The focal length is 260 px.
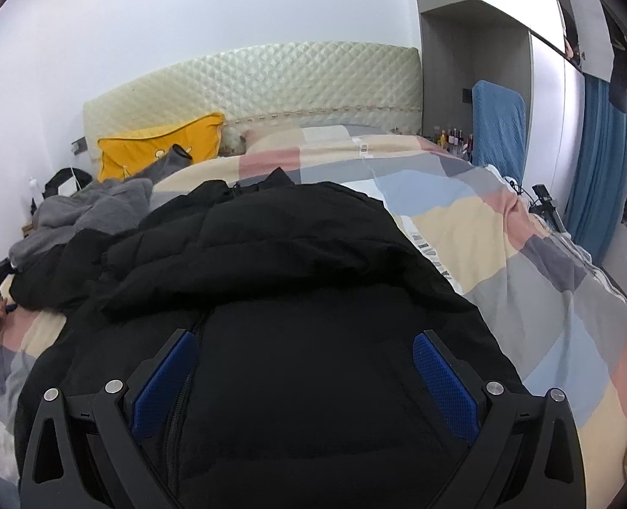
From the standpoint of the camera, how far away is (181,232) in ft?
1.006

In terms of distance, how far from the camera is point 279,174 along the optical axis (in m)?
0.552

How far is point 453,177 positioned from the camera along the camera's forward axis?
660 millimetres

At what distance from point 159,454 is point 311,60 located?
4.263 feet

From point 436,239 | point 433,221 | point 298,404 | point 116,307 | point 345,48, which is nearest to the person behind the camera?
point 298,404

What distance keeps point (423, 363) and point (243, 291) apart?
197mm

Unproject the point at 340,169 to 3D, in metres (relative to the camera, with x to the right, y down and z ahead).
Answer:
(0.076, -0.231, 0.687)

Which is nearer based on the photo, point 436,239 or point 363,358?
point 363,358

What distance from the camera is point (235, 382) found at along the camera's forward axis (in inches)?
6.90

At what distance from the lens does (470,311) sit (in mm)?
239

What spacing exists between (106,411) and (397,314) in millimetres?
264

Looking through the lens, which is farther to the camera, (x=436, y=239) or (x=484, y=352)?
(x=436, y=239)

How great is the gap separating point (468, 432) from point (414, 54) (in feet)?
4.783

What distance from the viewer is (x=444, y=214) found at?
50.6cm

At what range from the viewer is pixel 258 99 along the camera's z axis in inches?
39.42

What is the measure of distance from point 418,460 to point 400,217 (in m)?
0.454

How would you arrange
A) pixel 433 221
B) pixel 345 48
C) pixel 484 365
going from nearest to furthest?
pixel 484 365 → pixel 433 221 → pixel 345 48

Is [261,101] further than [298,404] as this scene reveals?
Yes

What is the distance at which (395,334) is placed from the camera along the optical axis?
0.799 feet

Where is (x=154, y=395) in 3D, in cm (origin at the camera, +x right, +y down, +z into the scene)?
(-5.3, 4.8, 6.7)

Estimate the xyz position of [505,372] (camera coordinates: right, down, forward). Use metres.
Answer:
(0.184, 0.110, 0.180)

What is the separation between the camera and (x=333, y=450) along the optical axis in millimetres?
135

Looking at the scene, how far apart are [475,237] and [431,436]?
397 millimetres
